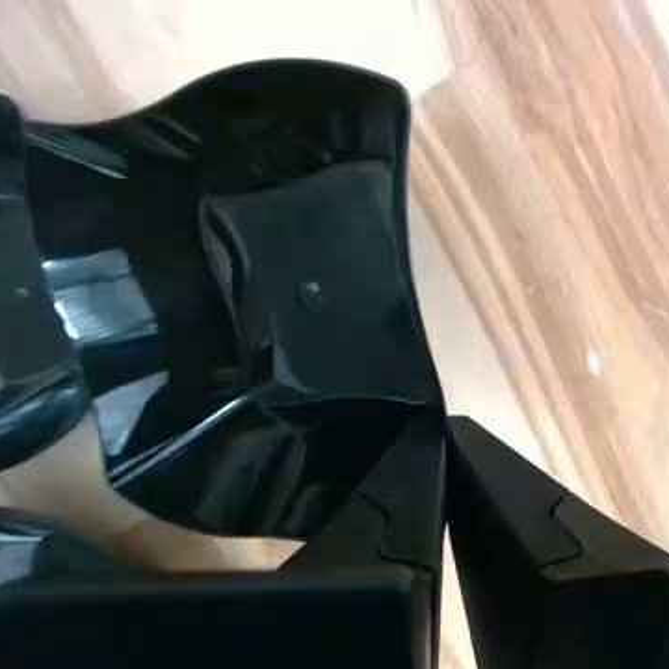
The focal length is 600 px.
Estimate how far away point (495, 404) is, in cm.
15.6
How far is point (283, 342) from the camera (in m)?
0.129
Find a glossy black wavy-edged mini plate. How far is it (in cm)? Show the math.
Pixel: (209, 210)
Edge pixels: (105, 123), (148, 511)
Size in the image = sqrt((148 - 105)^2 + (511 - 123)^2) = 390 px
True size ≈ 9.4 cm
Distance from the camera = focal length * true size / size in the image = 600 * 9.4 / 390 = 14.5 cm
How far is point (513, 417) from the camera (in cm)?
15.6
